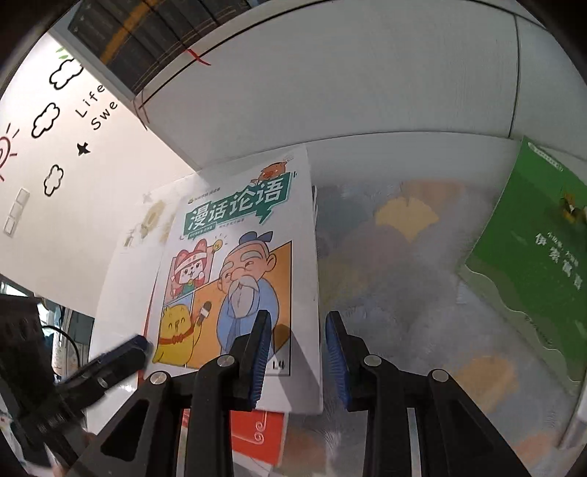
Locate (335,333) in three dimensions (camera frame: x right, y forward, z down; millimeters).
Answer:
(18, 95, 34)

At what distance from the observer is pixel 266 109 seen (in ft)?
0.74

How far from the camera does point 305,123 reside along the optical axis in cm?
23.4

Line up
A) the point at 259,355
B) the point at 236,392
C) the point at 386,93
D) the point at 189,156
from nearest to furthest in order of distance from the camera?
the point at 236,392 → the point at 259,355 → the point at 386,93 → the point at 189,156

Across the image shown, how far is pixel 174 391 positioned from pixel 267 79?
0.869ft

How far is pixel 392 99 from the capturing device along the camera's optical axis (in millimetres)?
177

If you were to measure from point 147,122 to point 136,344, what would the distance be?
0.31m

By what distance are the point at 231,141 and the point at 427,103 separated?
0.833 ft

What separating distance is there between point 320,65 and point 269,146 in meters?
0.14

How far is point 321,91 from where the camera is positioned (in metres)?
0.19

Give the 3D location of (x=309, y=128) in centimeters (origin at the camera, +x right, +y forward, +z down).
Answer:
(1.7, 23.9, -15.2)

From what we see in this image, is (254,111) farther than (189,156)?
No

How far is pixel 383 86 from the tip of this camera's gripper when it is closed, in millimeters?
226

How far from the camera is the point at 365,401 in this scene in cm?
6.4

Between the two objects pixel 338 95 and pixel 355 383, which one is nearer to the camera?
pixel 355 383

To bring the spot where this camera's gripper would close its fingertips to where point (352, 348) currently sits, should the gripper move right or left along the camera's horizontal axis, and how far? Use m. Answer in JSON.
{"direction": "right", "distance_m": 0.022}

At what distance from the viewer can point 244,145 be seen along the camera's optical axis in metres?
0.29

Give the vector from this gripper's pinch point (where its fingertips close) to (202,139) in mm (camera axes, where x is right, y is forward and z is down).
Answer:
(-138, 154, -209)

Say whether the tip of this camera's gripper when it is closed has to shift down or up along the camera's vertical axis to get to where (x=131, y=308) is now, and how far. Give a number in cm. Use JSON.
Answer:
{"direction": "down", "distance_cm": 4.5}

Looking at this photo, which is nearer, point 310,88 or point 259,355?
point 259,355

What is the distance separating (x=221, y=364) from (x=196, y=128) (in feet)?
1.02

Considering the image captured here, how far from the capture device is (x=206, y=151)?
30.6cm

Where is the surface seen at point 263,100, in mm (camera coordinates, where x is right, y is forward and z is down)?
(-36, 212, -178)

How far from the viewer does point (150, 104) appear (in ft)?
0.71

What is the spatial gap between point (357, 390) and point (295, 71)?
25.5 cm

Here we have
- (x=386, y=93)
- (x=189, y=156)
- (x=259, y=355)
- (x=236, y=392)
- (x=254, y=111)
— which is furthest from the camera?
(x=189, y=156)

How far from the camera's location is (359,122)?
0.21 metres
